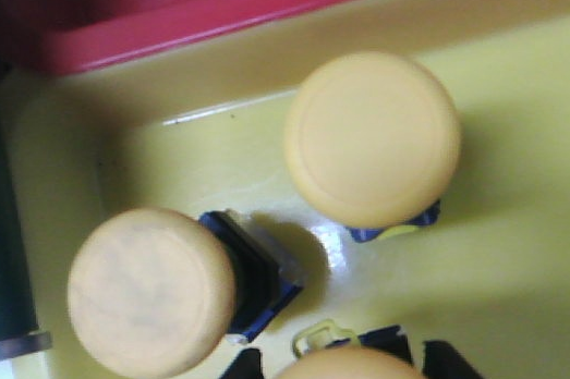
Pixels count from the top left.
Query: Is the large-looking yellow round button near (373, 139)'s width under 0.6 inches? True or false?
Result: false
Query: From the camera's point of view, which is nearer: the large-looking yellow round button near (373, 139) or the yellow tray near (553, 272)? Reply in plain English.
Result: In the depth comparison of the large-looking yellow round button near (373, 139) and the yellow tray near (553, 272), the closer one is the large-looking yellow round button.
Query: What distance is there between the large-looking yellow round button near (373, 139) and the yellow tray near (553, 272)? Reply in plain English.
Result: The distance of the large-looking yellow round button near (373, 139) from the yellow tray near (553, 272) is about 4.0 inches.
